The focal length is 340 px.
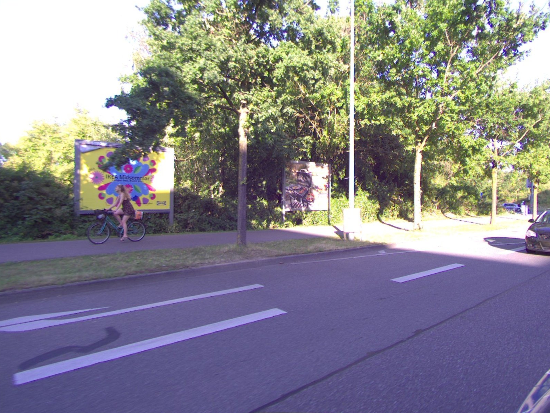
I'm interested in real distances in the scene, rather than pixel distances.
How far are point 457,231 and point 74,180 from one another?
16.8 meters

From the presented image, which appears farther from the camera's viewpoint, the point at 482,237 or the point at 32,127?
the point at 32,127

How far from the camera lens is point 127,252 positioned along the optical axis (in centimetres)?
897

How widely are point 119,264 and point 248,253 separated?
2.97m

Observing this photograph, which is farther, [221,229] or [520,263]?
[221,229]

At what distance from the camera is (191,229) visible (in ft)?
51.5

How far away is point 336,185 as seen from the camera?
81.2 feet

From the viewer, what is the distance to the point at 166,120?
346 inches

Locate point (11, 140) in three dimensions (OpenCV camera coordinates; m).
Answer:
(-15.29, -3.66, 20.13)

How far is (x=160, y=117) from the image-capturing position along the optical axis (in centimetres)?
746

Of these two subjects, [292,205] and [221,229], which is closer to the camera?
[221,229]

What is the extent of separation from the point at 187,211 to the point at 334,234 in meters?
6.71

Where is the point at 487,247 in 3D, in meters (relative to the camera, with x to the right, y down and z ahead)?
(7.10, 1.33, 11.23)

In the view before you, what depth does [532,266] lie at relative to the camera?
802cm

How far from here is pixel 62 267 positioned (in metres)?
7.13

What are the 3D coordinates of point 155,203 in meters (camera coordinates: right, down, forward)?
(-5.32, -0.13, 15.40)

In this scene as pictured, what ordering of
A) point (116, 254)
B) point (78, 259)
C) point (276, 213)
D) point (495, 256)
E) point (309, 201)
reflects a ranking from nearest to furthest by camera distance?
point (78, 259)
point (116, 254)
point (495, 256)
point (276, 213)
point (309, 201)

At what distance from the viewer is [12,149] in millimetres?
19667

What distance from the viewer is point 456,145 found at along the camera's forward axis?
707 inches

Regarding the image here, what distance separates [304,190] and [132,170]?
31.7ft

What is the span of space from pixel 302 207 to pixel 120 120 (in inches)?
557

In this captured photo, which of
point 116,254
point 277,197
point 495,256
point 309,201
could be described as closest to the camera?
point 116,254

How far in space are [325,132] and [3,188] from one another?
49.3ft
